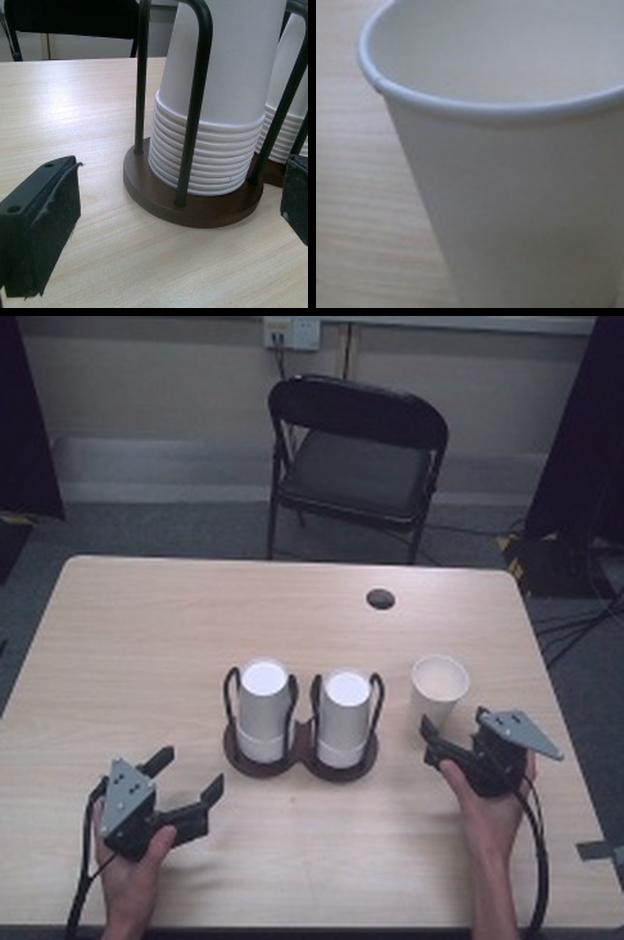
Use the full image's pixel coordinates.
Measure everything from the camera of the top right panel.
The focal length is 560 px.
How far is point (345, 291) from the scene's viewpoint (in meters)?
0.19

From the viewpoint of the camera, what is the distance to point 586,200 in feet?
0.41

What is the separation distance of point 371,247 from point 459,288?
50mm

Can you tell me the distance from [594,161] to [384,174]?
134 mm

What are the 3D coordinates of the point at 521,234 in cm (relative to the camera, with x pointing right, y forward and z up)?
(1.2, 13.0, -1.9)

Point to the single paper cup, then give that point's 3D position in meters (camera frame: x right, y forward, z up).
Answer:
[529, 138], at (0.011, 0.107, 0.003)

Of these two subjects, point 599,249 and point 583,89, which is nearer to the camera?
point 599,249

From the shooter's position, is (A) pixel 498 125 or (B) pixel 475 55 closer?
(A) pixel 498 125

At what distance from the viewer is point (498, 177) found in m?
0.12

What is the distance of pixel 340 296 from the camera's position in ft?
0.61

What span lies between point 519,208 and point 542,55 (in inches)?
2.42

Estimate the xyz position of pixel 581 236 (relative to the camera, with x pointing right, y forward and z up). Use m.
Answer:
(0.026, 0.133, -0.020)

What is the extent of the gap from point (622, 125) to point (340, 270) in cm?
12.1

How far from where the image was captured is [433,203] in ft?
0.45

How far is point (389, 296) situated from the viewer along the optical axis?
0.600 feet

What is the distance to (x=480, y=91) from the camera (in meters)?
0.17

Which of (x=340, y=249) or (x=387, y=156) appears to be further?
(x=387, y=156)

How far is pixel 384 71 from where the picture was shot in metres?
0.13
